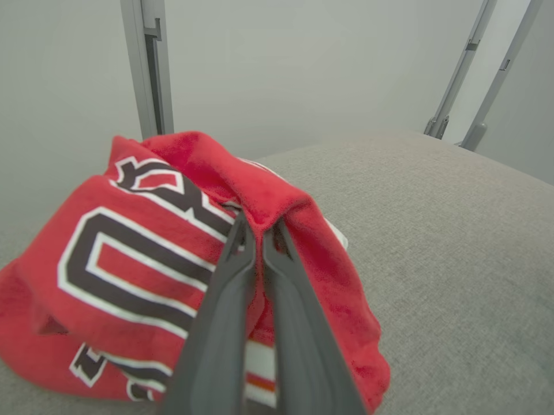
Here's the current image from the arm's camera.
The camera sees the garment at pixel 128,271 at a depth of 8.8 cm.
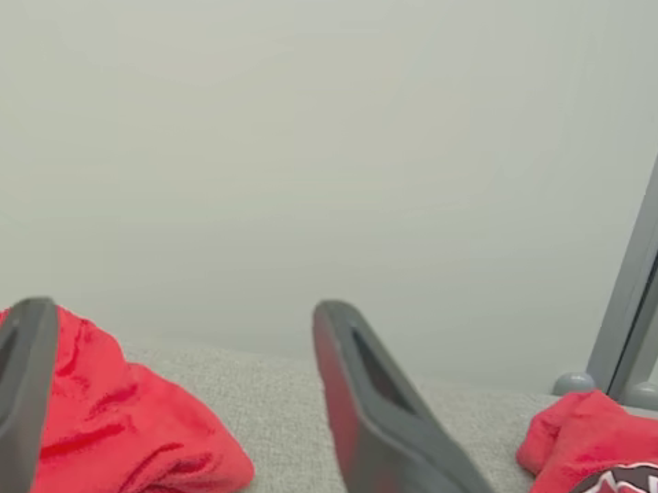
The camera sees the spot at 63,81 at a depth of 68.5 cm.
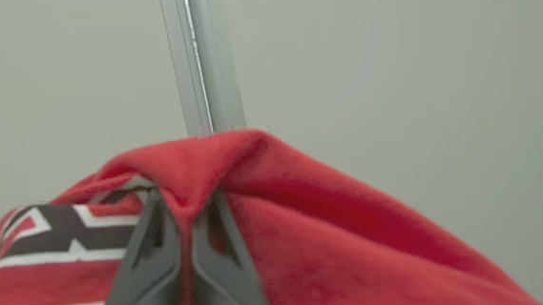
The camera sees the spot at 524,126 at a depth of 63.2 cm.
